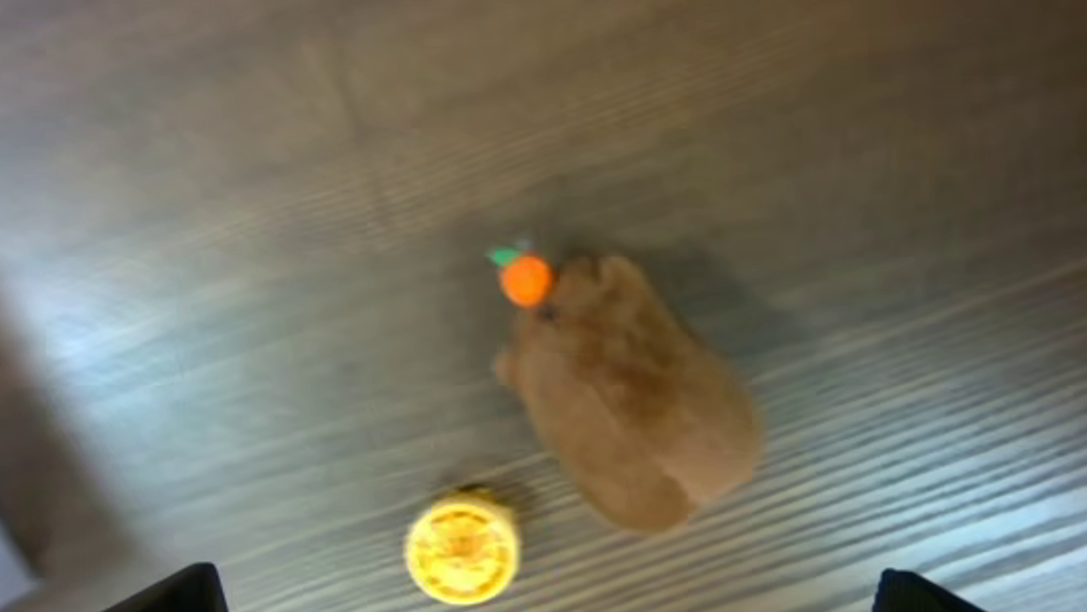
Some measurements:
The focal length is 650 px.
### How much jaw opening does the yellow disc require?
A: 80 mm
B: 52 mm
B

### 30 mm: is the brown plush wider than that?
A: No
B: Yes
B

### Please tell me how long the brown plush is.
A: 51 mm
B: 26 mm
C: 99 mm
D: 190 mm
C

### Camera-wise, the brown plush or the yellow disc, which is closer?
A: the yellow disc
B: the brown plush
B

